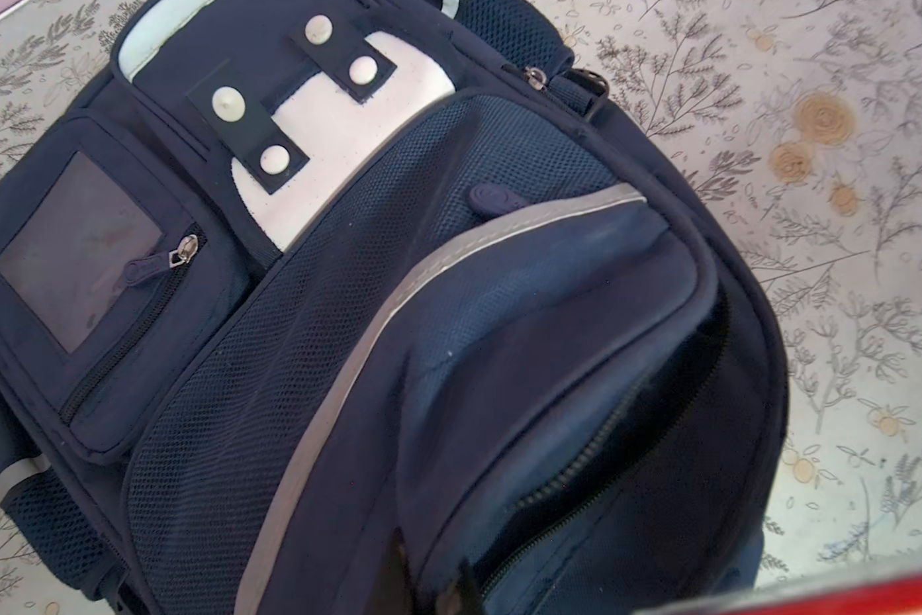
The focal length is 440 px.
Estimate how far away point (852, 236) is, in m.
0.287
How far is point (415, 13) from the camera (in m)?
0.228
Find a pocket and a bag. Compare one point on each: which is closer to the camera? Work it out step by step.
Pocket: at (102, 269), depth ≈ 23.3 cm
Bag: at (309, 307), depth ≈ 19.5 cm
Compare the depths: 19.5 < 23.3
Answer: bag
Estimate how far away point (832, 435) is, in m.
0.263
